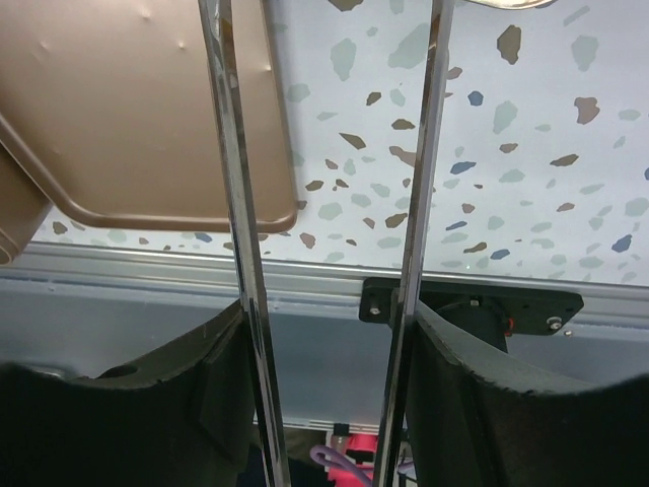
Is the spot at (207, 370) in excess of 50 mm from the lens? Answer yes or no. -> Yes.
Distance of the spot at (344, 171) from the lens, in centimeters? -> Along the camera's viewing axis, the spot at (344, 171) is 26.8 cm out.
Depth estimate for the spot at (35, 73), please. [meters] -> The depth of the spot at (35, 73) is 0.223 m.
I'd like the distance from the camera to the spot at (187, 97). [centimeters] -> The distance from the camera to the spot at (187, 97) is 22.9 cm.
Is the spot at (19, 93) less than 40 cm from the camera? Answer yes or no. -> Yes.
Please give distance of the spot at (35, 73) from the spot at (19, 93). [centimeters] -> A string stretched from the spot at (35, 73) to the spot at (19, 93) would measure 2.2 cm.
